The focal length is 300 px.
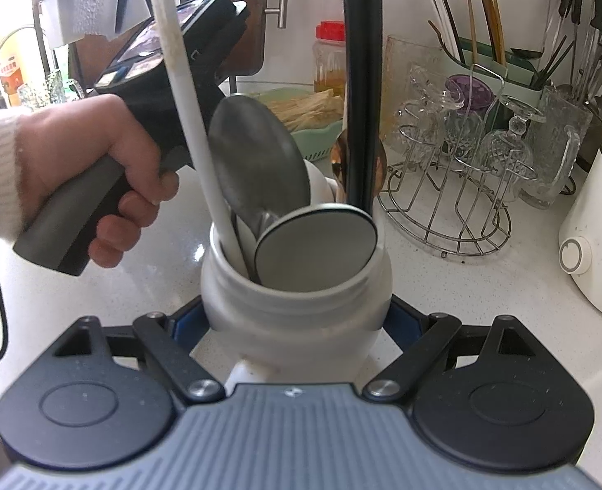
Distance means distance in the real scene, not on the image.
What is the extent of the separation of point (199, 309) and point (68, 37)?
0.494m

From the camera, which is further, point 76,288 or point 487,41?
point 487,41

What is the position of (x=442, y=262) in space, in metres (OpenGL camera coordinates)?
(0.132, -0.018, -0.263)

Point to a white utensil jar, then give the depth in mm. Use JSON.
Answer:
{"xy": [296, 306], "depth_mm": 85}

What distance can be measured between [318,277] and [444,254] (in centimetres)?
21.5

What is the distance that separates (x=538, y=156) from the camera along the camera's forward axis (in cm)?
25.3

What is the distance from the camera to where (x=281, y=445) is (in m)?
0.042

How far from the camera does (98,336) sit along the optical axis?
0.222ft

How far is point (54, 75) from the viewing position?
286mm

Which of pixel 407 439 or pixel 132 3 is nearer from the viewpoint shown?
pixel 407 439

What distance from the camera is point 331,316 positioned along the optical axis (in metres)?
0.090

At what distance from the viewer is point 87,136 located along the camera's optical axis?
0.120 meters

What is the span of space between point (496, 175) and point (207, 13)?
0.326 metres

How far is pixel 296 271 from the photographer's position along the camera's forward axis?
94mm

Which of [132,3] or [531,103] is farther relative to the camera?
[531,103]

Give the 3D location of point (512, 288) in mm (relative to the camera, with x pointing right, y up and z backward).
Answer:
(204, -45, -241)

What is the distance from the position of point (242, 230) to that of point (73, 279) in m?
0.248

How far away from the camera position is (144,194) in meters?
0.162
